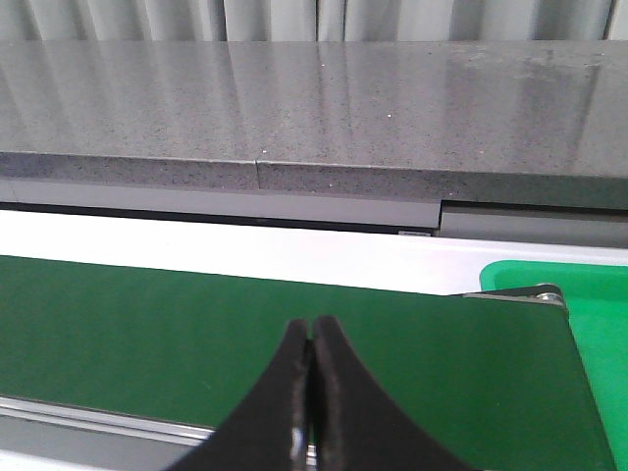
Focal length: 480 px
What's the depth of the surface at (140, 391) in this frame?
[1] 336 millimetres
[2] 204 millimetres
[1] 336 millimetres
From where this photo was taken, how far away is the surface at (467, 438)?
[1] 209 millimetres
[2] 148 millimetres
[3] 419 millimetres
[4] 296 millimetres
[4] 296 millimetres
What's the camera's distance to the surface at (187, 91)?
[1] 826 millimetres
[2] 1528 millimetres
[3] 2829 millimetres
[1] 826 millimetres
